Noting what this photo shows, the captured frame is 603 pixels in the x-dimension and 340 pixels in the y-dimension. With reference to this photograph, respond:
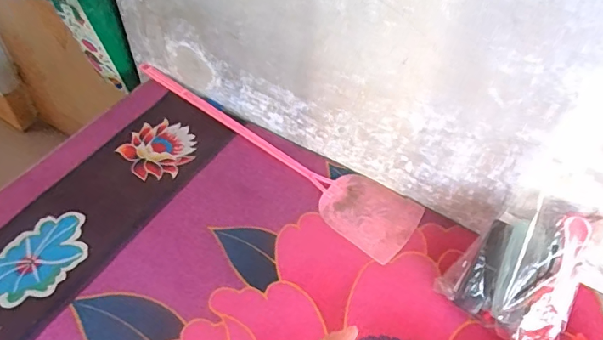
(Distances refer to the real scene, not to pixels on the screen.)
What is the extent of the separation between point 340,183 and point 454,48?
351mm

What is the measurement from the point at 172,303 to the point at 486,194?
531 mm

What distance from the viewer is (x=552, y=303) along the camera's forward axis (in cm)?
68.7

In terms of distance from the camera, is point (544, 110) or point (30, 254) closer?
point (544, 110)

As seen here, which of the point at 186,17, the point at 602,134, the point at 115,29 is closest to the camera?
the point at 602,134

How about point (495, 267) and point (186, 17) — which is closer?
point (495, 267)

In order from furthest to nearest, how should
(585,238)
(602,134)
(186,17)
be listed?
(186,17) > (585,238) > (602,134)

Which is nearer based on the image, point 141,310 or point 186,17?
point 141,310

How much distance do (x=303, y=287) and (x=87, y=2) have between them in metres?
0.717

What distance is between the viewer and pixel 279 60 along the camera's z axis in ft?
2.678

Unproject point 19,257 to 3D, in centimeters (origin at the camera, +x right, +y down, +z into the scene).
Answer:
(-46.8, 14.4, 78.4)

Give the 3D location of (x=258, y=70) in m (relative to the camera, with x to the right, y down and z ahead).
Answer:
(-0.079, -0.184, 0.872)

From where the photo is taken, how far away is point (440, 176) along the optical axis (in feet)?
2.620

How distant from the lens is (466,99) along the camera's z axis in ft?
2.195

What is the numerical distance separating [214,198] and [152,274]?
0.174m

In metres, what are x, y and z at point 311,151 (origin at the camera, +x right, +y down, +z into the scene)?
(0.020, -0.037, 0.948)

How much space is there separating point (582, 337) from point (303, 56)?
60.6 centimetres

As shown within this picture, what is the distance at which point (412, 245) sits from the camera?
81.9cm

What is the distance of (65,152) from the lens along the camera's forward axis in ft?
3.004

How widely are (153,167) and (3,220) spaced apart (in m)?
0.263

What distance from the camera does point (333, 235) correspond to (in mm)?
822

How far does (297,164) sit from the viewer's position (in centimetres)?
92.3

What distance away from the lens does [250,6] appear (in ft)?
2.552
